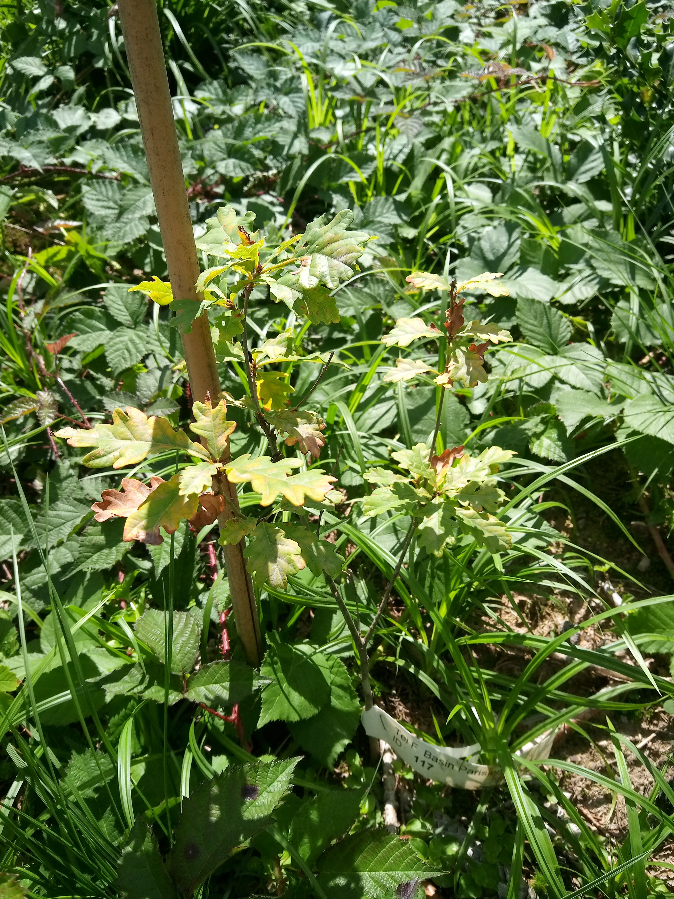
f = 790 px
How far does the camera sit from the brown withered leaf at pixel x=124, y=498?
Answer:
Estimated at 17.8 inches.
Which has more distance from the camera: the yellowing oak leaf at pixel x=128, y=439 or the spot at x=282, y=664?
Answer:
It's the spot at x=282, y=664.
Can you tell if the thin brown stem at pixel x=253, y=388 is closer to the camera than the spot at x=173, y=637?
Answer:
Yes.
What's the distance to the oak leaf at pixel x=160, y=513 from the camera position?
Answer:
Estimated at 16.9 inches.
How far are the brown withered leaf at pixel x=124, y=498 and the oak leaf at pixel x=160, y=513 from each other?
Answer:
About 1.3 inches.
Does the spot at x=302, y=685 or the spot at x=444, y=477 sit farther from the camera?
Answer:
The spot at x=302, y=685 is deeper.
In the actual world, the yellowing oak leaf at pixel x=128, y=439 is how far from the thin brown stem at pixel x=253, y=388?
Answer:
Best guess: 3.1 inches.
